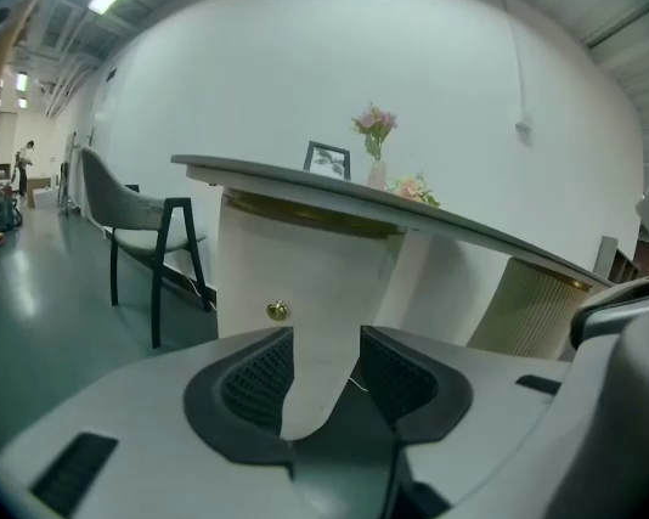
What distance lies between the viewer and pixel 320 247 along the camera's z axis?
0.220 m

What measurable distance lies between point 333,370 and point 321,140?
2.617 ft

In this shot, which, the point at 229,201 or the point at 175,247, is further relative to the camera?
the point at 175,247

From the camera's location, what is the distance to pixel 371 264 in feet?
0.834

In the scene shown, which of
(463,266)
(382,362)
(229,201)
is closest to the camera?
(382,362)

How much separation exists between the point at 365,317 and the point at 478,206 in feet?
2.477

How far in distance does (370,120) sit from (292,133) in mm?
412

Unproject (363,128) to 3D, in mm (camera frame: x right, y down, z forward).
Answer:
(119, -396, 467)

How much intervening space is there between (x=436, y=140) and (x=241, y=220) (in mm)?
812

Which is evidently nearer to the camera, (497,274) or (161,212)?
(161,212)

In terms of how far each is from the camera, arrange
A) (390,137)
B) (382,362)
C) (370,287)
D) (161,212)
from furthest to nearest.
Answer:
(390,137) → (161,212) → (370,287) → (382,362)

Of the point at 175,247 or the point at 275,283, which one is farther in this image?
the point at 175,247

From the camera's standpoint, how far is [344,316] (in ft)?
0.911

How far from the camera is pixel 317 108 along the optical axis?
642 mm

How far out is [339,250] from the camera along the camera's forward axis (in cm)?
22.7

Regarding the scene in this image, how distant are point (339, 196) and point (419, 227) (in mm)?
90

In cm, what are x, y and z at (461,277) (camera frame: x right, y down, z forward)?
(62.3, 9.7, 72.9)

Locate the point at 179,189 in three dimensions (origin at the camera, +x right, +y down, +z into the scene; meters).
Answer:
(-0.875, -0.400, 0.891)

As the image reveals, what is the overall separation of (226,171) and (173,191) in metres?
1.182

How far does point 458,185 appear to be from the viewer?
63.0cm

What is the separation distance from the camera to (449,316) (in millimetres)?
792

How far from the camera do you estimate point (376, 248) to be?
0.808ft

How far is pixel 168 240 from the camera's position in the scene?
2.183 feet
